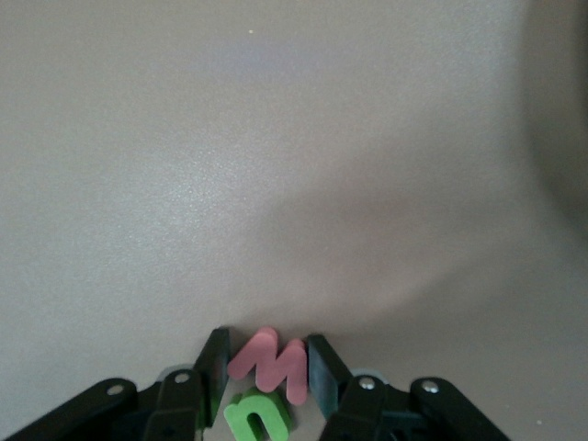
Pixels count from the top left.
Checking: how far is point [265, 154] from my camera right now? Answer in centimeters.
about 15.0 cm
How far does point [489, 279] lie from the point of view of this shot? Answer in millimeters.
about 144 mm
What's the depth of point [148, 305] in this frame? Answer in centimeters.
about 16.1 cm
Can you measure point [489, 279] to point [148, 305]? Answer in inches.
about 5.8 in
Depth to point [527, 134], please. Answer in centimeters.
about 13.8 cm
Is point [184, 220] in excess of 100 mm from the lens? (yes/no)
yes
